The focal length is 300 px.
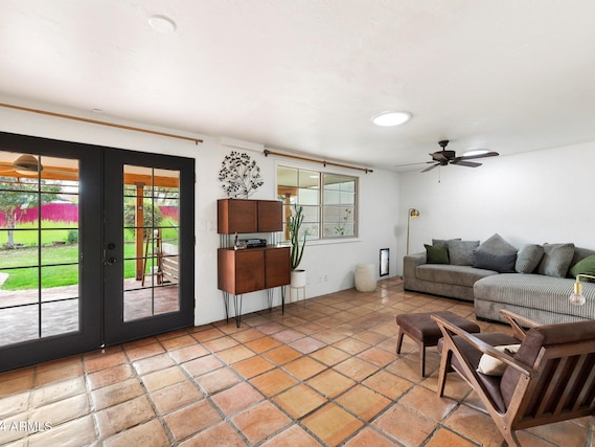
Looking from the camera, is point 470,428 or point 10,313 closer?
point 470,428

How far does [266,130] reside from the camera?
3.49 m

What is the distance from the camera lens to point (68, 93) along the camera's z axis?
8.34 ft

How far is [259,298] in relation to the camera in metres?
4.31

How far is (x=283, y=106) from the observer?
273 centimetres

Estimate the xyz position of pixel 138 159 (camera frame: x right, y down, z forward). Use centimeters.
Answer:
(-171, -69, 331)

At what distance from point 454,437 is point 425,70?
2367 millimetres

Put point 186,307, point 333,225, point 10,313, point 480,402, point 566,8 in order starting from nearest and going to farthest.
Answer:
point 566,8, point 480,402, point 10,313, point 186,307, point 333,225

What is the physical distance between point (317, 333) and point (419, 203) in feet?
12.9

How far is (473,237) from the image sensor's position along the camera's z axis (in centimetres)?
530

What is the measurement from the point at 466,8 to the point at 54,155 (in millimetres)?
3434

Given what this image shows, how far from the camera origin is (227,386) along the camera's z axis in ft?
7.82

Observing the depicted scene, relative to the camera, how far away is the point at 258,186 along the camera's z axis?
4.24 meters

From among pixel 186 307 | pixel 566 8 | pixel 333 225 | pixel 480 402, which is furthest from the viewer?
pixel 333 225

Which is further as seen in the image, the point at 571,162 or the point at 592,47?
the point at 571,162

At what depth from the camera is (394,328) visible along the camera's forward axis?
11.6 ft

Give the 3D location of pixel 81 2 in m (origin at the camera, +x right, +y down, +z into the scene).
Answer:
(-1.02, -1.04, 1.45)

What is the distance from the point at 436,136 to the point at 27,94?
411 centimetres

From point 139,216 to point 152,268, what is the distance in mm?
602

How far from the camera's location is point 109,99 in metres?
2.65

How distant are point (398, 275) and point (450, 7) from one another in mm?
5789

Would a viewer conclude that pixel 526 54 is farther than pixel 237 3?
Yes

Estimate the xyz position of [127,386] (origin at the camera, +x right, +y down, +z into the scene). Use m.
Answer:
(-1.34, 1.29, 2.41)
